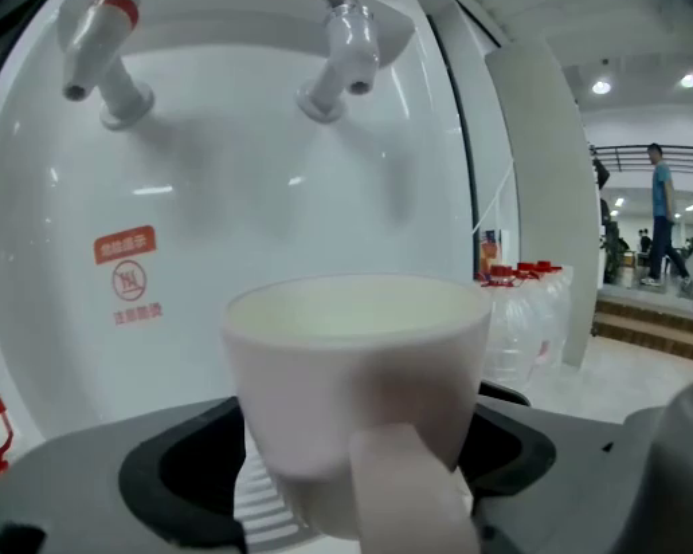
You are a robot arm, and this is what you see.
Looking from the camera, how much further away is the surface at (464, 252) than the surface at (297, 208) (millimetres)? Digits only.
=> 25
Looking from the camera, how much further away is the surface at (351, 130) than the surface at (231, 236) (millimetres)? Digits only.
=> 25
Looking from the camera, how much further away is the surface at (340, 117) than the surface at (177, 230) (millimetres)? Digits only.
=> 33
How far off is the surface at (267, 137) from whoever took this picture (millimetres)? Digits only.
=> 93
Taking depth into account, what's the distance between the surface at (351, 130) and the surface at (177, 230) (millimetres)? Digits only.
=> 109
